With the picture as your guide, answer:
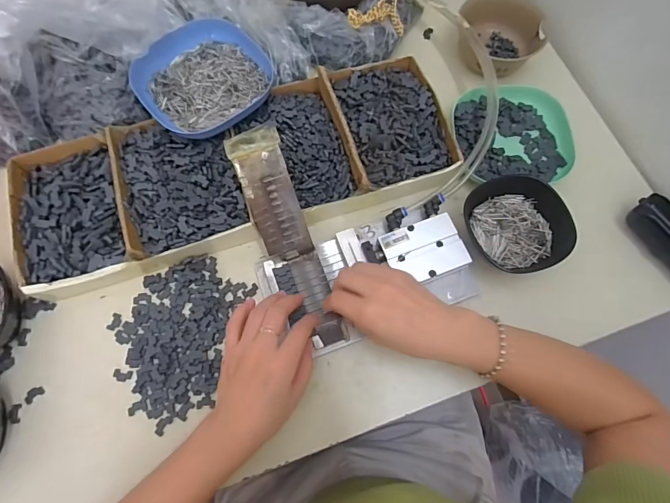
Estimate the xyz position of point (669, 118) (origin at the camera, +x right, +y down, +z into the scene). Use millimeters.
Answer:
(381, -151, 434)

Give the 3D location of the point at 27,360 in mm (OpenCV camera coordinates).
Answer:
(-319, 113, 415)

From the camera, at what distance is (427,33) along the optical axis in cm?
54.8

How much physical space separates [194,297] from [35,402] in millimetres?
182

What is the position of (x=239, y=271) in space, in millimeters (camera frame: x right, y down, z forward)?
(-107, 23, 442)

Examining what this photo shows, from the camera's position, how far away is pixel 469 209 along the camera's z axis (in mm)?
434

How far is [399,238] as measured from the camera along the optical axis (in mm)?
413

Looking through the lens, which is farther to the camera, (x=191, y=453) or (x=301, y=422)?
(x=301, y=422)

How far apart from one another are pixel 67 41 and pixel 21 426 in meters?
0.417

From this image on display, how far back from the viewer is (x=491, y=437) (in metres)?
0.588

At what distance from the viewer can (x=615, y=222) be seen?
44.7 cm

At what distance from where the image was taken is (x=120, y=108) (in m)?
0.457

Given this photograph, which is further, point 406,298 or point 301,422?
point 301,422

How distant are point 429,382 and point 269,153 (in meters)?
0.285

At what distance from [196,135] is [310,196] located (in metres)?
0.143

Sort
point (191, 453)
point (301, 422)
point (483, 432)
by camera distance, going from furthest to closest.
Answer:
point (483, 432) → point (301, 422) → point (191, 453)

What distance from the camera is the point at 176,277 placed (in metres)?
0.434

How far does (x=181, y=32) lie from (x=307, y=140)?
0.197m

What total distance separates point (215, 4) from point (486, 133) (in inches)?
14.41

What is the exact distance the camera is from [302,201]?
433 mm

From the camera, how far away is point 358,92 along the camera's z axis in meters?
0.468

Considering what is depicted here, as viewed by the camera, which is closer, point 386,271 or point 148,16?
point 386,271

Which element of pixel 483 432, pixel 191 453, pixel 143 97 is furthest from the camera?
pixel 483 432
